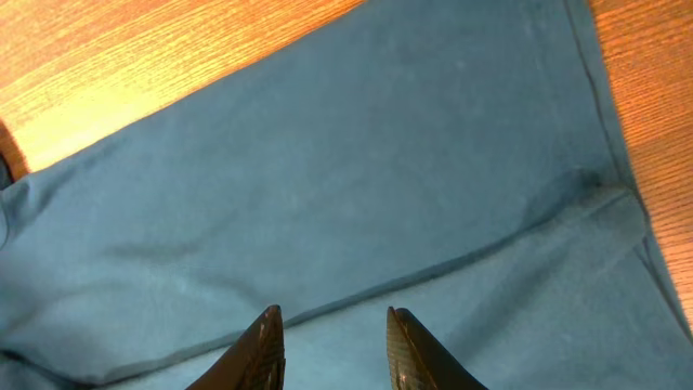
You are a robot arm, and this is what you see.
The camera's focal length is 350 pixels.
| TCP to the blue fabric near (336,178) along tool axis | 160 mm. |
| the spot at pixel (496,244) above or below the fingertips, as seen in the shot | Above. |
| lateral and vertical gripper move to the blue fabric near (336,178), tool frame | Left 6 mm, then down 22 mm. |
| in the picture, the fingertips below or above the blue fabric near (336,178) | Below. |
